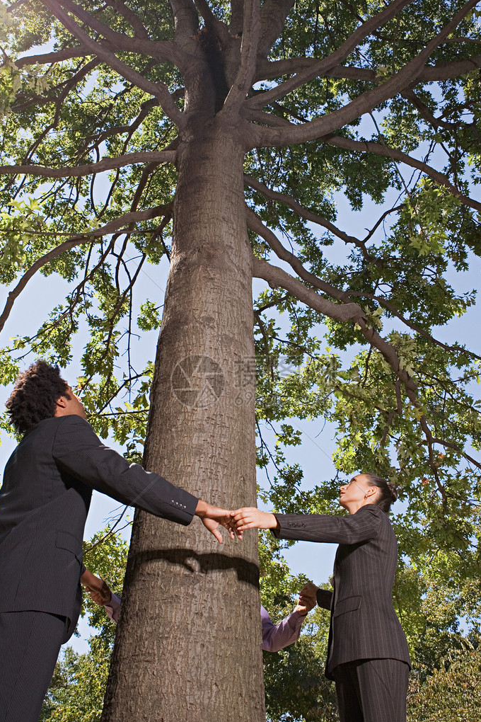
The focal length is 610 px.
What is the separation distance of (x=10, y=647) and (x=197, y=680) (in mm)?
644

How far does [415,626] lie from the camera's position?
7.39m

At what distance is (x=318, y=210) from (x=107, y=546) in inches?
225

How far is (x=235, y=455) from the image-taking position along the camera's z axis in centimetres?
286

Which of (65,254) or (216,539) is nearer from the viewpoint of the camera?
(216,539)

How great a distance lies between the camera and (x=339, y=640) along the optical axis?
2.74 m

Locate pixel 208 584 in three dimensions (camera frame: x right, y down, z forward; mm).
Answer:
(-126, 876, 2353)

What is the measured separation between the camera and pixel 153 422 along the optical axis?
3047 mm

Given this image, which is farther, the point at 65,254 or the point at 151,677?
the point at 65,254

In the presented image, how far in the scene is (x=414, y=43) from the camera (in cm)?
708

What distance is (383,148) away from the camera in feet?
19.3

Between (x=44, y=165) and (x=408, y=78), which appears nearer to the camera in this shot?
(x=408, y=78)

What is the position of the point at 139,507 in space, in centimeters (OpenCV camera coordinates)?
(-40, 58, 238)

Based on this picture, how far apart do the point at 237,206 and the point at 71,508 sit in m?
2.53

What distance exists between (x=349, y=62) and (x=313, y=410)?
485 cm

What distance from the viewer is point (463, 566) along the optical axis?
6774 millimetres

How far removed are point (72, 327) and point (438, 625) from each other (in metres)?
24.8

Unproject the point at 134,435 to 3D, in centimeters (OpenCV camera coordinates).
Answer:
(-133, 93, 757)

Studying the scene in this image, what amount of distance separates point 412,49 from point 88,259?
15.5 ft

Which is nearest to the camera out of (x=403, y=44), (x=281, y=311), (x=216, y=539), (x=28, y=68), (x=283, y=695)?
(x=216, y=539)

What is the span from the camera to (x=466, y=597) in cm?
2420

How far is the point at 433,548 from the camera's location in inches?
269

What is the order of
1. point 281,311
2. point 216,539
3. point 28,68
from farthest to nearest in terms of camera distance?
point 281,311 > point 28,68 > point 216,539
